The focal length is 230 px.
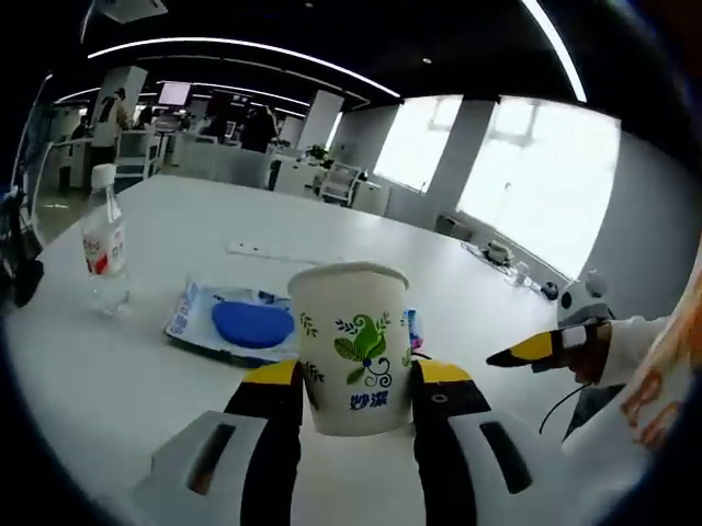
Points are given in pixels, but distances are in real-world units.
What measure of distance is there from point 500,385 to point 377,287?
1.244 ft

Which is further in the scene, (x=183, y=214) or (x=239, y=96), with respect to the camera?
(x=239, y=96)

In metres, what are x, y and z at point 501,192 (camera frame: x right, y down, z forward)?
(1.639, -0.772, 2.188)

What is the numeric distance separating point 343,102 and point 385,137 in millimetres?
2139

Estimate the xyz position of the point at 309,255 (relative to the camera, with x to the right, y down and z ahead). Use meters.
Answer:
(-0.107, -0.010, 0.511)

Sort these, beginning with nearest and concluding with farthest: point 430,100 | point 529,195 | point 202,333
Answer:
point 202,333 < point 529,195 < point 430,100

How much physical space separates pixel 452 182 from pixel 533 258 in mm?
1505

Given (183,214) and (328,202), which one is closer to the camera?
(183,214)

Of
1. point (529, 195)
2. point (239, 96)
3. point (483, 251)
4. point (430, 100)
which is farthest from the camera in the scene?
point (430, 100)

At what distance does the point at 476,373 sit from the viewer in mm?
324

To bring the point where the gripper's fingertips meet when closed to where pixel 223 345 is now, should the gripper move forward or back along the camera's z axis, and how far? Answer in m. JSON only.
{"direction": "forward", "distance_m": 0.086}

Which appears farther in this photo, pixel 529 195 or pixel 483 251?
pixel 529 195

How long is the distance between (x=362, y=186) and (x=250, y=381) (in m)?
3.459

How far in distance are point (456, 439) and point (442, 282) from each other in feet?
2.142

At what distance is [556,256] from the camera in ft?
5.257

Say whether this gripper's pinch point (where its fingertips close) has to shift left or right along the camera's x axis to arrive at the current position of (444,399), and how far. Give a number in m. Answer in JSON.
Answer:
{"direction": "right", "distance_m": 0.036}

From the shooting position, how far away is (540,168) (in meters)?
1.745

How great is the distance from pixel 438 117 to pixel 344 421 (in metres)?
4.094

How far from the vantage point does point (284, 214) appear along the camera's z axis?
2.333ft

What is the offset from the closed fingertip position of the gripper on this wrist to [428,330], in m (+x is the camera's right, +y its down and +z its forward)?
(0.134, 0.080, 0.279)

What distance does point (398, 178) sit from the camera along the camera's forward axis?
3.856 m

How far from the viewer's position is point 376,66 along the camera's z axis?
10.239 feet

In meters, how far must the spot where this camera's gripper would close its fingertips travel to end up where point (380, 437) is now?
0.150

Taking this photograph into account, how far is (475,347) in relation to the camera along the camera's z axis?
1.300 ft

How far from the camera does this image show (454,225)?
2.221m

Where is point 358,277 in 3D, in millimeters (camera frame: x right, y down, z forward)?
(0, 8, 104)

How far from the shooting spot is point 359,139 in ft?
17.033
